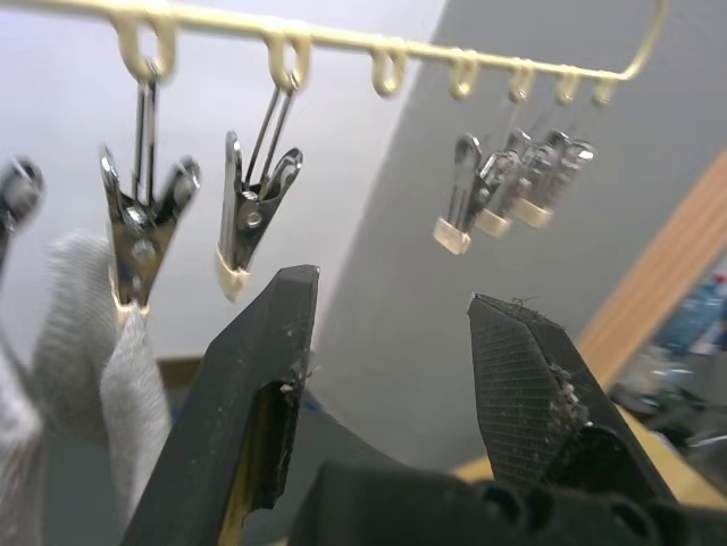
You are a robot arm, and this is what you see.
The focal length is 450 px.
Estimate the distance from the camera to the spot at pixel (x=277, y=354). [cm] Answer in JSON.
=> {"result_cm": 6.8}
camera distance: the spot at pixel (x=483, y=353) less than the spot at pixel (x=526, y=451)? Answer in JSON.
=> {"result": false}
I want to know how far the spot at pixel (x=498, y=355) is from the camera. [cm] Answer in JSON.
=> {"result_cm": 8.6}
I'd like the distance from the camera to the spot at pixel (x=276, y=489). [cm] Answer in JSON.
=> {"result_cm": 6.8}
